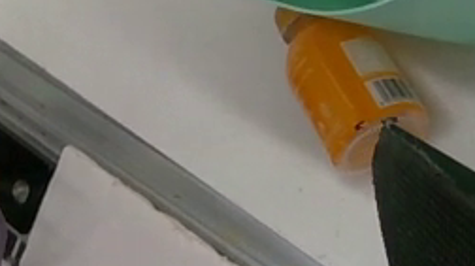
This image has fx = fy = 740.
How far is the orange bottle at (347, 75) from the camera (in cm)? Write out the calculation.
Real size ≈ 6.2 cm
Endpoints: (300, 102), (389, 53)
Size in the image = √((389 − 300)² + (102 − 53)²) = 102 px
Distance from the camera = focal length × real size ÷ size in the image = 740 × 6.2 ÷ 102 = 45.0 cm
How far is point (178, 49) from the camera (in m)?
0.582
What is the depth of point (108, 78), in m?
0.619
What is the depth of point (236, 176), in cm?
54.5
